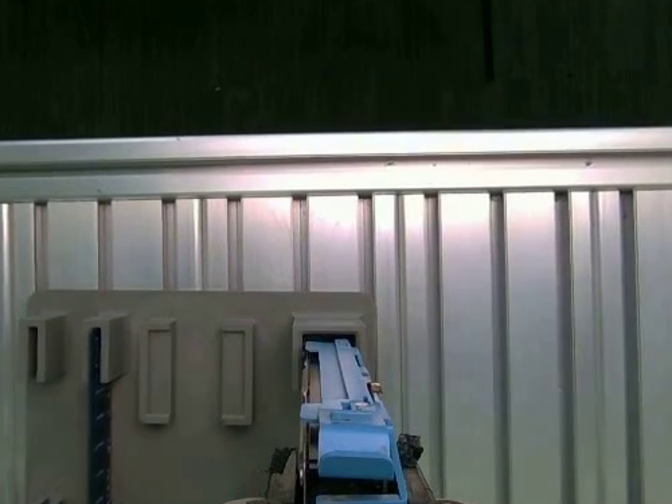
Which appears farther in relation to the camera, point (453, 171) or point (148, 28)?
point (148, 28)

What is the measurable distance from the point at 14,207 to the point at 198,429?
0.174 metres

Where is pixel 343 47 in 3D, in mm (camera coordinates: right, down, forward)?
(16, -438, 1135)

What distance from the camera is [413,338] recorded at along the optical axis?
12.71 inches

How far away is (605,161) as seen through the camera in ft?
1.077

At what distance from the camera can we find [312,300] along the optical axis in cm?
31.2

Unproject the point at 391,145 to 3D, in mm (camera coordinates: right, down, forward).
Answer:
(33, -64, 322)

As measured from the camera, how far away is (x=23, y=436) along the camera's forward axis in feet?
1.018

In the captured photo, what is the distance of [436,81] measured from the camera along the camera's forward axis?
114.2 centimetres

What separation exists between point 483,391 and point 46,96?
114.7cm

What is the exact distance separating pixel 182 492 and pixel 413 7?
43.21 inches

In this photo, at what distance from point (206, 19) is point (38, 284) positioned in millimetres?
971

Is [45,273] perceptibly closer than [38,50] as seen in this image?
Yes

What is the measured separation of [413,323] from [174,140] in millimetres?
181

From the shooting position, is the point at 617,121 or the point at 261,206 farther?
the point at 617,121

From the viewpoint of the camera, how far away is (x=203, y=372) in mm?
306

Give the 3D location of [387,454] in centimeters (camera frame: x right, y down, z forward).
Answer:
(1.2, 4.8, 12.8)

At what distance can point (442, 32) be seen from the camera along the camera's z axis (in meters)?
1.143

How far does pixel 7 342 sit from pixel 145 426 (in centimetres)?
10.0

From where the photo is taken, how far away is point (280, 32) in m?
1.131

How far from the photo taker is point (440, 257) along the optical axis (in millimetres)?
324
